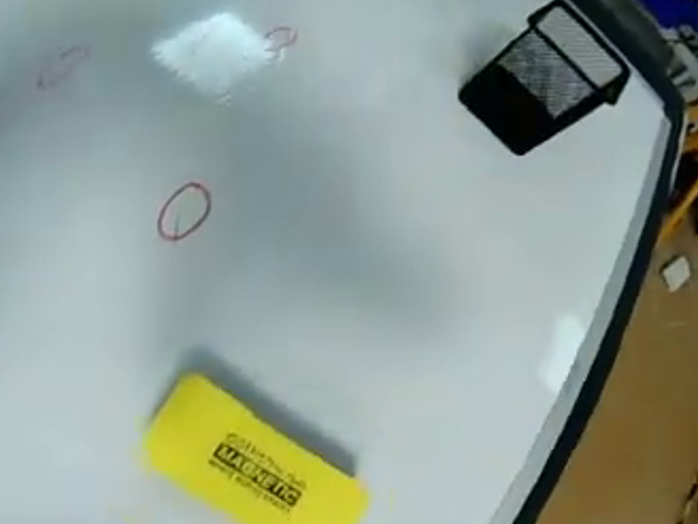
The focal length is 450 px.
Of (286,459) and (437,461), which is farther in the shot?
(437,461)

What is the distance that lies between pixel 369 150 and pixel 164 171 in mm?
128

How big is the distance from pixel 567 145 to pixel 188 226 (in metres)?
0.32

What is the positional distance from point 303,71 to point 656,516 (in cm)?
186.6

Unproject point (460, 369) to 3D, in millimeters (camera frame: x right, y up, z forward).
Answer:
(68, -65, 262)

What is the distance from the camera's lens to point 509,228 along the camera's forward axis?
30.6 centimetres

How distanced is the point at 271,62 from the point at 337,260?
15.0 cm

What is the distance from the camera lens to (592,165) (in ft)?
1.20

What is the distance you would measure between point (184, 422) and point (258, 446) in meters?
0.04

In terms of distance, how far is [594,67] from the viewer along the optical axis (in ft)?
0.92

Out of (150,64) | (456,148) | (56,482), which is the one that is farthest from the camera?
(456,148)

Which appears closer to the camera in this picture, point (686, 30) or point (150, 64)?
point (150, 64)

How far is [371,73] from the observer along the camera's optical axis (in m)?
0.31

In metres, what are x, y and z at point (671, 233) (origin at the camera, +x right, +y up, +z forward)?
(1.419, 0.204, 1.642)

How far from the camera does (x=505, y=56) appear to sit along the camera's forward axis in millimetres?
297

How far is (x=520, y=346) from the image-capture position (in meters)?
0.28

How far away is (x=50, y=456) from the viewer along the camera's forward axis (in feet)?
0.59

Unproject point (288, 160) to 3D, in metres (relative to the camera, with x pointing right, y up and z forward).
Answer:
(-0.037, 0.062, 0.268)

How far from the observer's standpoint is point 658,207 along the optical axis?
1.284ft

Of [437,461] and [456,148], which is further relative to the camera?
[456,148]

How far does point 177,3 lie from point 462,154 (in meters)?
0.24

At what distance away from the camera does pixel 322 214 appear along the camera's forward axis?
264 millimetres

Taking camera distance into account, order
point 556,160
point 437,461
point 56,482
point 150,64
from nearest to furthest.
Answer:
1. point 56,482
2. point 437,461
3. point 150,64
4. point 556,160
